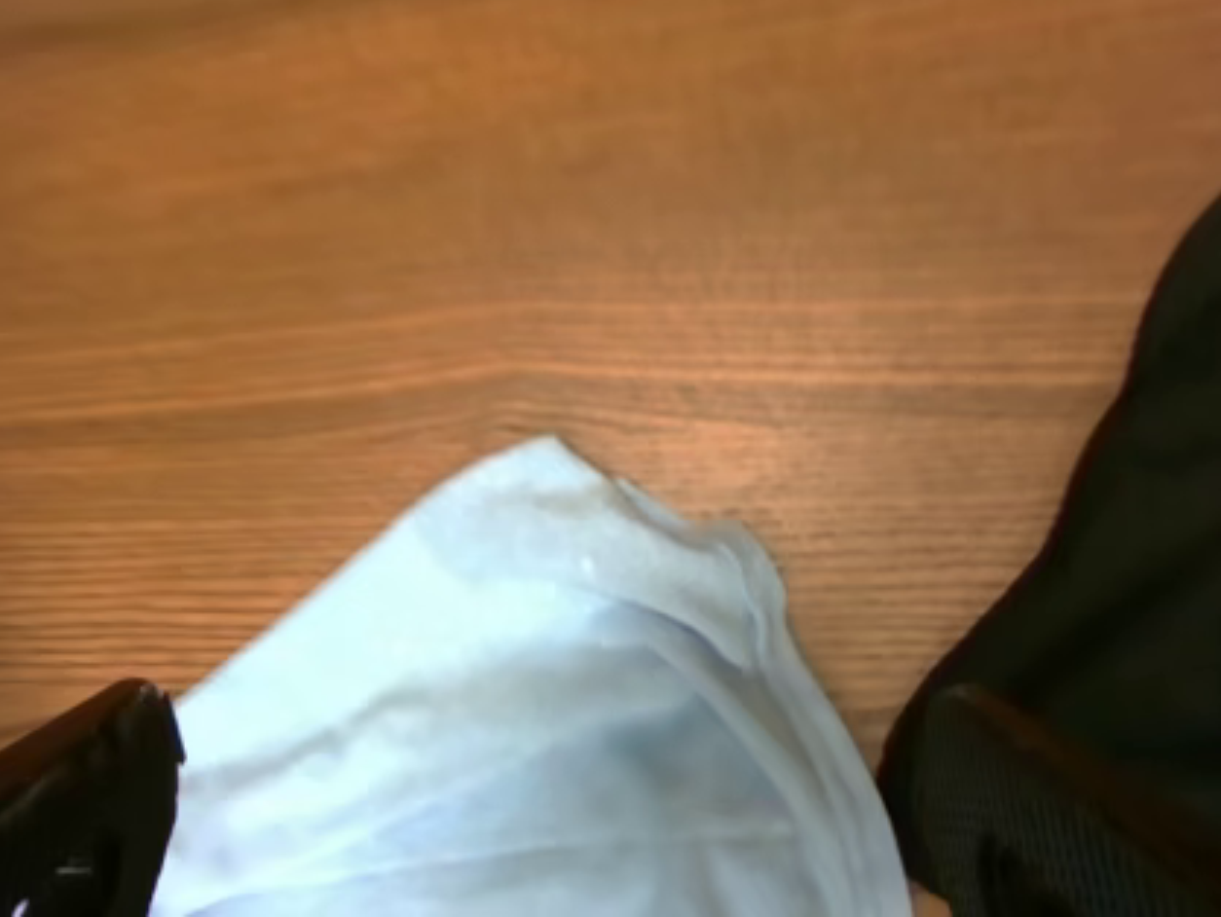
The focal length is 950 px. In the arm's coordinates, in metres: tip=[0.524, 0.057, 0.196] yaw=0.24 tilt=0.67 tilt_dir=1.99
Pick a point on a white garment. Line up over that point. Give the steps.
White garment: pixel (527, 731)
Spot straight below the gripper: (642, 651)
Error right in the image: about -0.036 m
Error up in the image: about -0.024 m
Image right, in the arm's axes = (cos(yaw), sin(yaw)) = (cos(0.24), sin(0.24)) = (0.971, 0.238)
Image up, in the arm's axes = (-sin(yaw), cos(yaw)) = (-0.238, 0.971)
Move = error right * image right + error up * image up = -0.036 * (0.971, 0.238) + (-0.024) * (-0.238, 0.971) = (-0.029, -0.032) m
New position = tip + move = (0.524, 0.057) + (-0.029, -0.032) = (0.495, 0.025) m
Distance to move = sqrt((-0.029)^2 + (-0.032)^2) = 0.043 m
Lined up before moving (within 0.02 m)? 0.043 >= 0.02, so no
